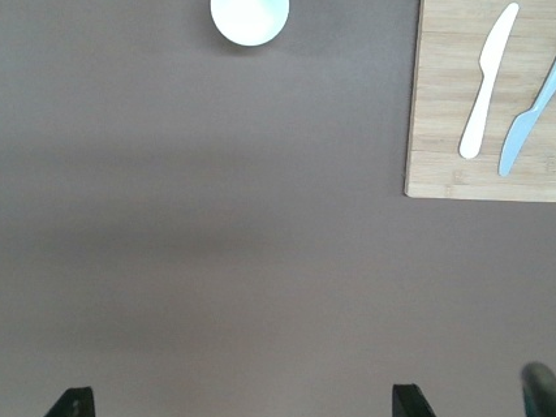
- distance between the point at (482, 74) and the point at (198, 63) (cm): 32.1
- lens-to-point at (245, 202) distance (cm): 61.0
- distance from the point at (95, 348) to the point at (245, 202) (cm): 27.7
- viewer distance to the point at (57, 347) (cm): 65.1
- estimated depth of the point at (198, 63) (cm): 57.7
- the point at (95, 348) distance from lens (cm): 65.1
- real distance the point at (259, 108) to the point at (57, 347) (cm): 40.3
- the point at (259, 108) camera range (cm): 58.7
